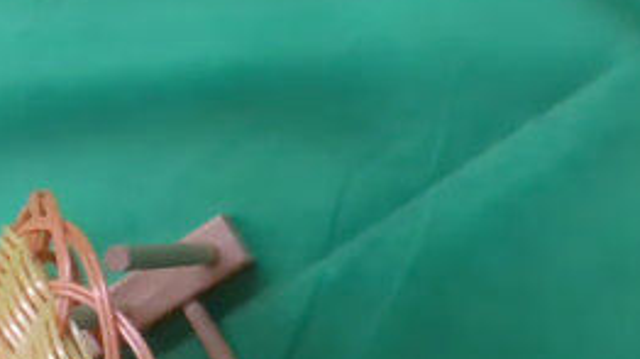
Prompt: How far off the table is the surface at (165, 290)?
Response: 1.6 cm.

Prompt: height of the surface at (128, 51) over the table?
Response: 0.0 cm.

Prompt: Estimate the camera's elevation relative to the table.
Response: 41.9 cm.

